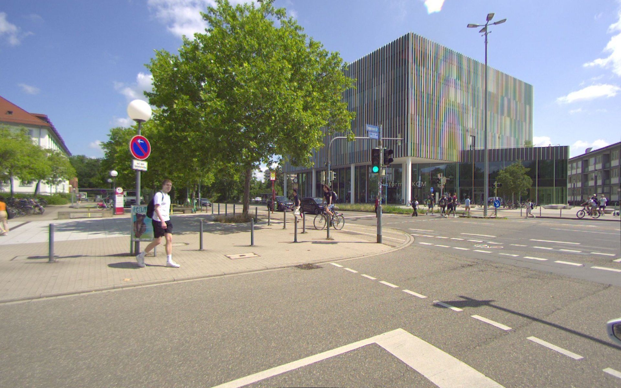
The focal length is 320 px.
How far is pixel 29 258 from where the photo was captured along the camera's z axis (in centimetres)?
721

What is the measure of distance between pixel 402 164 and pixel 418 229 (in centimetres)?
5093

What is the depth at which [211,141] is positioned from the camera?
14.6 meters

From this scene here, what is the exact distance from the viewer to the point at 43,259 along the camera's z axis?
7204mm

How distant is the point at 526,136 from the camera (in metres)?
76.8

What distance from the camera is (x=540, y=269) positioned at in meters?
6.69

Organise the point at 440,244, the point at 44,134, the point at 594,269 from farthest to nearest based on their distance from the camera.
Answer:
the point at 44,134 > the point at 440,244 > the point at 594,269

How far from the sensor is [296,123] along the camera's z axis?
1385 centimetres

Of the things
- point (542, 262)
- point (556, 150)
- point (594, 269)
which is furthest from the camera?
point (556, 150)

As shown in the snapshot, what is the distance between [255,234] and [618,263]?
1019cm

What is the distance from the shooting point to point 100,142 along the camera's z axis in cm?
5913

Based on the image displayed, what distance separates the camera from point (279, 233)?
12288 millimetres

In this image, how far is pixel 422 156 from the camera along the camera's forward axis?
58.1 meters

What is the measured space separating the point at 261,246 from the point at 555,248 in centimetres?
865

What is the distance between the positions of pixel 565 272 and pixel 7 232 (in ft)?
61.5

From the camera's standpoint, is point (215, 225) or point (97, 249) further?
point (215, 225)

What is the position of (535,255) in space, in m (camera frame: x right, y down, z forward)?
(5.78, 1.46, 8.26)

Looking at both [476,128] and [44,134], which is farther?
[476,128]

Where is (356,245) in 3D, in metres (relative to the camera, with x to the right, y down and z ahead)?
(1.35, 1.48, 9.84)

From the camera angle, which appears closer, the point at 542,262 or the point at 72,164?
the point at 542,262

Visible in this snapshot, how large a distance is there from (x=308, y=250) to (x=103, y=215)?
17.6 metres

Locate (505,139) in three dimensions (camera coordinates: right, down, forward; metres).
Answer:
(42.79, -12.12, 70.95)

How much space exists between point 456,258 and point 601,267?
2841 mm
